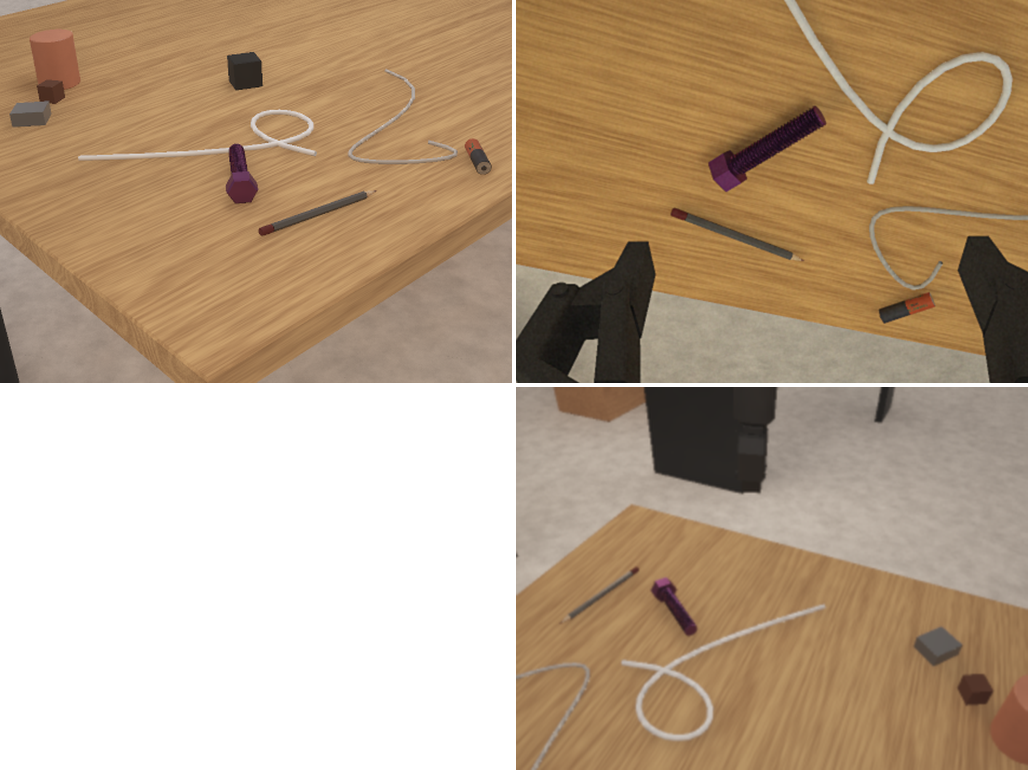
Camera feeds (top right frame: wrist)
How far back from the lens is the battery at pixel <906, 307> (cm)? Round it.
Roughly 49 cm

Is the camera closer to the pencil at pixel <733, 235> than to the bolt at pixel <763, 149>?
No

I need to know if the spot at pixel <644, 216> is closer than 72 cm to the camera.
Yes

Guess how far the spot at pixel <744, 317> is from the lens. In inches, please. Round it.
Roughly 58 in

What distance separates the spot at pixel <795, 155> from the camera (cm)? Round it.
Roughly 39 cm

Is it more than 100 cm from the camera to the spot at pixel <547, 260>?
No

